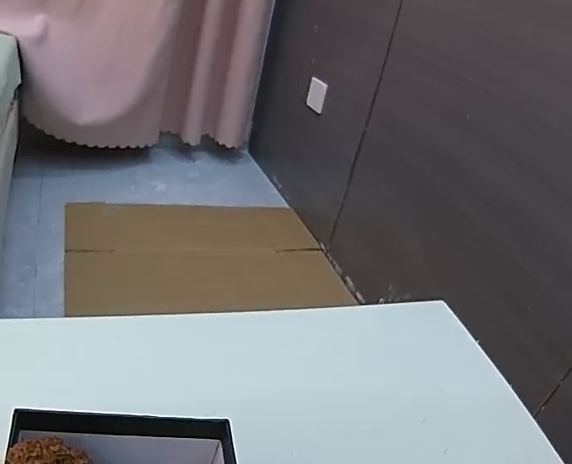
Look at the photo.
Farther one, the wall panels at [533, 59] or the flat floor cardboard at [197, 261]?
The flat floor cardboard is further.
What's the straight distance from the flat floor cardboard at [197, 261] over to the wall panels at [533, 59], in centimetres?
87.7 centimetres or so.
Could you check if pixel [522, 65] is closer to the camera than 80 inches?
Yes
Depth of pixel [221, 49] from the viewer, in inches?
It's 63.5 inches away.
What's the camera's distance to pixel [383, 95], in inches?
Approximately 46.2 inches.
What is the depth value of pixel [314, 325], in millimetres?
About 410 millimetres.
